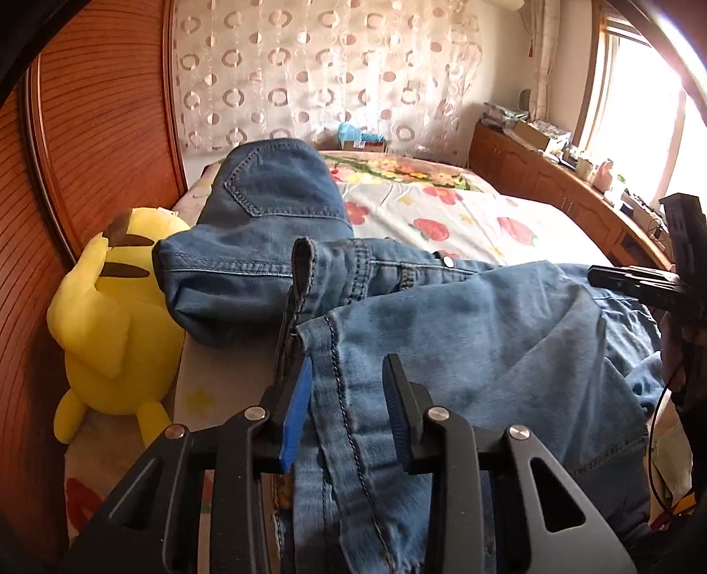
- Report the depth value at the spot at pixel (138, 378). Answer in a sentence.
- In camera coordinates, the spot at pixel (138, 378) has a depth of 288 mm.
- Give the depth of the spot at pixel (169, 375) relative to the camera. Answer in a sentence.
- The estimated depth of the spot at pixel (169, 375) from the camera is 354 mm.
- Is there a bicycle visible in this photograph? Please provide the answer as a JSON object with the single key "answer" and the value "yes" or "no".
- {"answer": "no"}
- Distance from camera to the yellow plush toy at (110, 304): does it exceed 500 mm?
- No
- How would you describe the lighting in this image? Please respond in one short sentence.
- Bright daylight enters from the right and overexposes that side of the image.
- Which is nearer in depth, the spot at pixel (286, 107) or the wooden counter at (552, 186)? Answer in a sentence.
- Between the spot at pixel (286, 107) and the wooden counter at (552, 186), the one that comes first in depth is the wooden counter at (552, 186).
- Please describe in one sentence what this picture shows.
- The picture shows blue denim clothing above a bed with a patterned sheet, with black gripper jaws in the foreground, a yellow plush toy on the left, and wooden cabinets beneath a window on the right.
